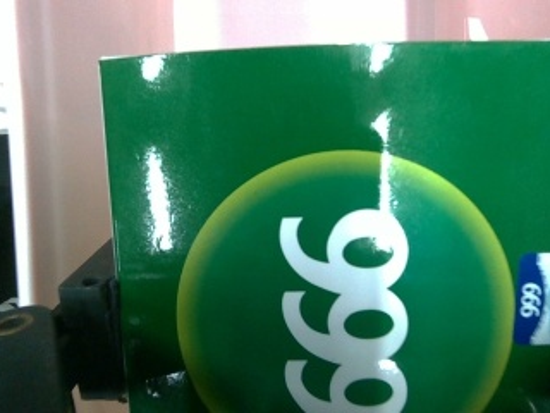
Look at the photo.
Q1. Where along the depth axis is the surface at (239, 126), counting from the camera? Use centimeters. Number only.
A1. 6.3

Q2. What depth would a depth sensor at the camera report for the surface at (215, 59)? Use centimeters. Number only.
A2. 6.1

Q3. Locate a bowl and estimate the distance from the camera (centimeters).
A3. not in the image

